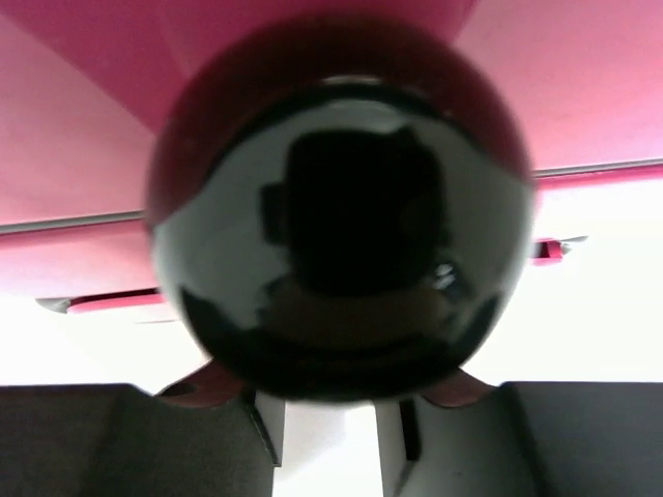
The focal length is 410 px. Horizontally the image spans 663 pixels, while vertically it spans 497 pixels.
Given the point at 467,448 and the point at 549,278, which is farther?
the point at 549,278

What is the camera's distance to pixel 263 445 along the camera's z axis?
6.7cm

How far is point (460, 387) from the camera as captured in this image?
6.1 cm

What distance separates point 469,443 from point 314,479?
145mm

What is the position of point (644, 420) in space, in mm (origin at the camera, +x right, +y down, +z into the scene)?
(24, 13, 32)

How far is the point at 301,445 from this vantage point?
167 millimetres

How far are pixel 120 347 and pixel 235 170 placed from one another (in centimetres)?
15.9

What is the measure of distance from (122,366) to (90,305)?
6.0 cm

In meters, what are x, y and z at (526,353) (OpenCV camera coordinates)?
(0.084, 0.045, 0.181)

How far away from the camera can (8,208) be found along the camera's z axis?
2.72 inches

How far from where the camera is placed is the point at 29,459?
1.18 inches

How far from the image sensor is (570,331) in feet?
0.604

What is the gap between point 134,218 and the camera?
0.076 meters

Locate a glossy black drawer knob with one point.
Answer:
[343,208]

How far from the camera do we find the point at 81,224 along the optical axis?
0.248 feet

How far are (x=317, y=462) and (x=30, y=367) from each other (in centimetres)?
12.9

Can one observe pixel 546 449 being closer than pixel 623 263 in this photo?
Yes

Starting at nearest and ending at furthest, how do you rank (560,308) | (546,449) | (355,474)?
(546,449) → (355,474) → (560,308)
